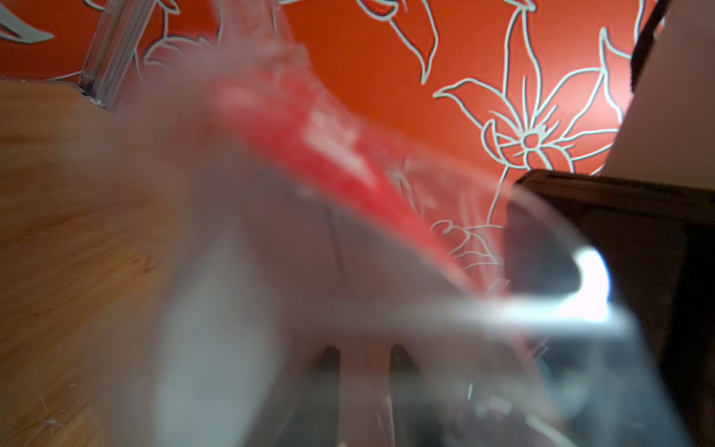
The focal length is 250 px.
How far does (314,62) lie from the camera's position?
437mm

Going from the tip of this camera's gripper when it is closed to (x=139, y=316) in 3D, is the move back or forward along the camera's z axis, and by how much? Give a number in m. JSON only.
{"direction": "forward", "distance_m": 0.153}

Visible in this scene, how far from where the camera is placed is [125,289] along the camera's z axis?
0.26 meters

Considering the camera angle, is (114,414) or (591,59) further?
(591,59)

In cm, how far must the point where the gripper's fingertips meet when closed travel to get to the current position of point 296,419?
3.7

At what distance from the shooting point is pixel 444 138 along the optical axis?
1.552ft

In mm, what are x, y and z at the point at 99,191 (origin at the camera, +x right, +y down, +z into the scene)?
(-320, -28, 305)

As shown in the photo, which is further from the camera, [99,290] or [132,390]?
[99,290]

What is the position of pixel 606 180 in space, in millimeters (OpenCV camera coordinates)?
(92, -12, 95)

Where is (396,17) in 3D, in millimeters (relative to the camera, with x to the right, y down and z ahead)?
(56, -304, 410)

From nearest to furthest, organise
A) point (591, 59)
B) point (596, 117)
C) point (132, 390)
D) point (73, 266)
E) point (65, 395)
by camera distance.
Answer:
1. point (65, 395)
2. point (132, 390)
3. point (73, 266)
4. point (591, 59)
5. point (596, 117)

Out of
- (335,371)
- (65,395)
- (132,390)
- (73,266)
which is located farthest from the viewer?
(73,266)

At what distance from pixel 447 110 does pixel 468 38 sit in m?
0.11

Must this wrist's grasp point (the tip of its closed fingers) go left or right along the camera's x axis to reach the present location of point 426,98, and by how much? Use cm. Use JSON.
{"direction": "right", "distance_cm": 11.6}

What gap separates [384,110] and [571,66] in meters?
0.32

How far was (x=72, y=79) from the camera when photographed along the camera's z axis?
0.41m

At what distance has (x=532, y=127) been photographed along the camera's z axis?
1.498 feet

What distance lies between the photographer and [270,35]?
16.75 inches

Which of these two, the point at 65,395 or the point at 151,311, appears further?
the point at 151,311

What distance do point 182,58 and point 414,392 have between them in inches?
23.03

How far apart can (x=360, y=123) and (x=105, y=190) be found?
37.9 centimetres

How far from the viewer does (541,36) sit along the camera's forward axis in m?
0.41

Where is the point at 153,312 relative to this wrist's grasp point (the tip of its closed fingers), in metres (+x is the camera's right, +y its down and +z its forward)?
(-0.216, 0.043, 0.164)

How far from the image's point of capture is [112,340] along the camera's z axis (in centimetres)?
22.2

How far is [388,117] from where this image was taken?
1.525 feet

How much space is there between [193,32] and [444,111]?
0.46 m

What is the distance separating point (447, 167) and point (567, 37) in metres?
0.26
